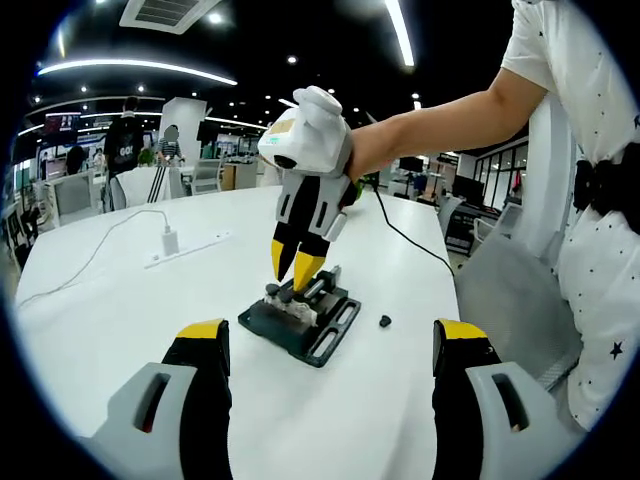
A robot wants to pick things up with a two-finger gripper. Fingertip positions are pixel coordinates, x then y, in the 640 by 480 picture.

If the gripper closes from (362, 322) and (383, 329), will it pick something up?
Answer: No

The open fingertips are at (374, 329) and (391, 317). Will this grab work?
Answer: Yes

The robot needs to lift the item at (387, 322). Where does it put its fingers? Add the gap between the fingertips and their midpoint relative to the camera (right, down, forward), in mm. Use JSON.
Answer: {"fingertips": [[375, 331], [390, 316]], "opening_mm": 51, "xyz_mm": [87, 140, 298]}

